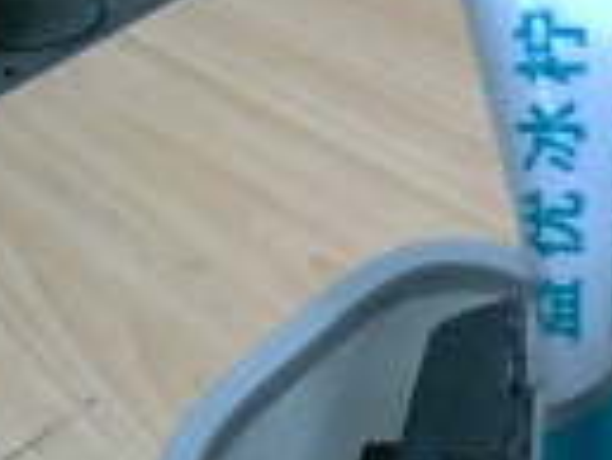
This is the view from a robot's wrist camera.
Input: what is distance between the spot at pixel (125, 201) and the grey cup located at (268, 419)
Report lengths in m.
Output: roughly 0.220 m
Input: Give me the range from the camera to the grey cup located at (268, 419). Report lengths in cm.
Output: It's 17.4 cm away.
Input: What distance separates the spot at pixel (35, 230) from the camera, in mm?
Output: About 379 mm from the camera.
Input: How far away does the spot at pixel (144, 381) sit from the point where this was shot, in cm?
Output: It's about 32.1 cm away.
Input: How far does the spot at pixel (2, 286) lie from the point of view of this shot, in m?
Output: 0.361 m or so.
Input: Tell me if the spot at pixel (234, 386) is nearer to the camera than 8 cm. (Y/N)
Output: N
